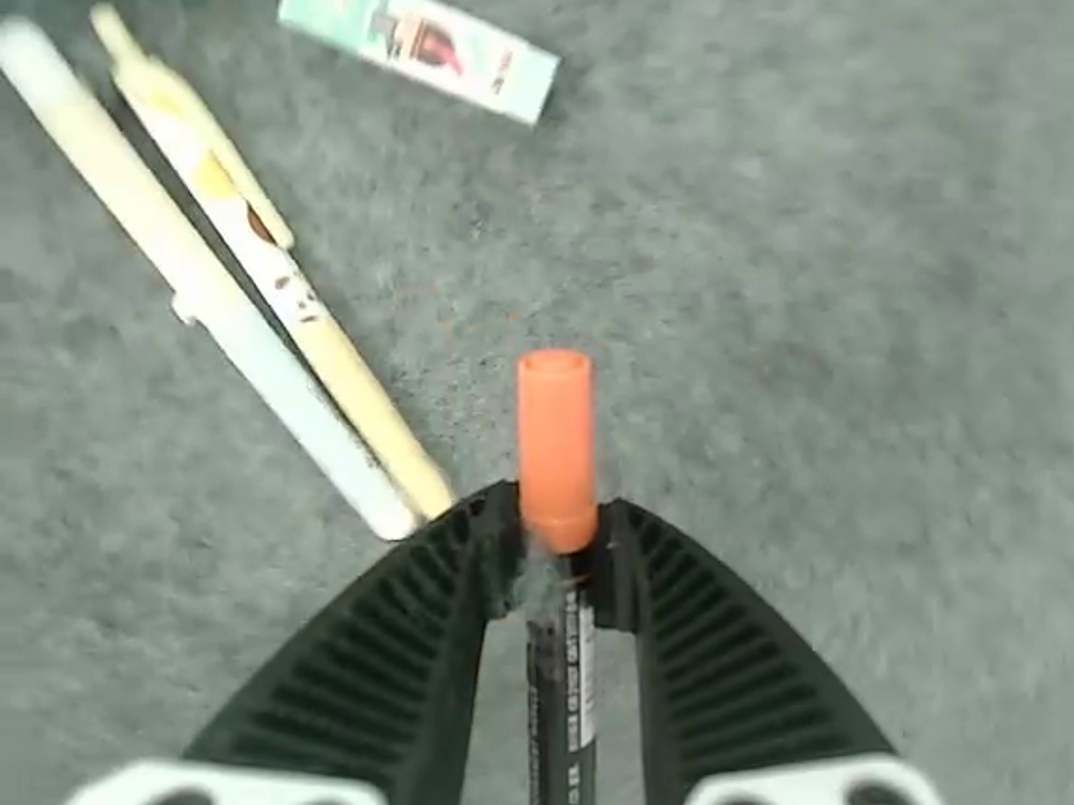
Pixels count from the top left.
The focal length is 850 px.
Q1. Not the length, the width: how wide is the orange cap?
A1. 1.1 cm or so.

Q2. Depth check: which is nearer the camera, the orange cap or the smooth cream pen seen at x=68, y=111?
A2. It's the orange cap.

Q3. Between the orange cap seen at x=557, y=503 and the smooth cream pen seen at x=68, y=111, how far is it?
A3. About 14.8 cm.

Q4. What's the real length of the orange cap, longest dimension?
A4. I'd put the orange cap at 3.0 cm.

